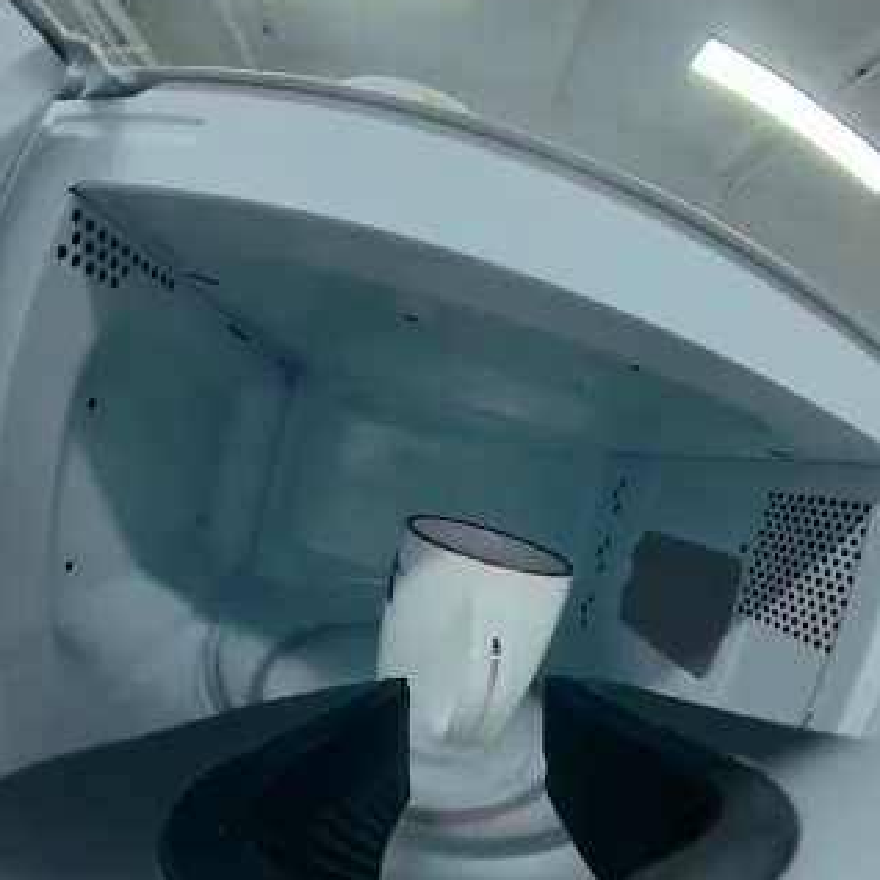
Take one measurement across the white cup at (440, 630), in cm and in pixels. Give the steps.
Actual size: about 6.6 cm
Endpoints: (383, 616), (544, 656)
Size in pixels = sqrt((544 - 383)^2 + (656 - 616)^2) = 166 px
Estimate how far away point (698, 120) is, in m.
2.228
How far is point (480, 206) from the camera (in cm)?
8.2
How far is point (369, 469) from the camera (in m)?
0.339
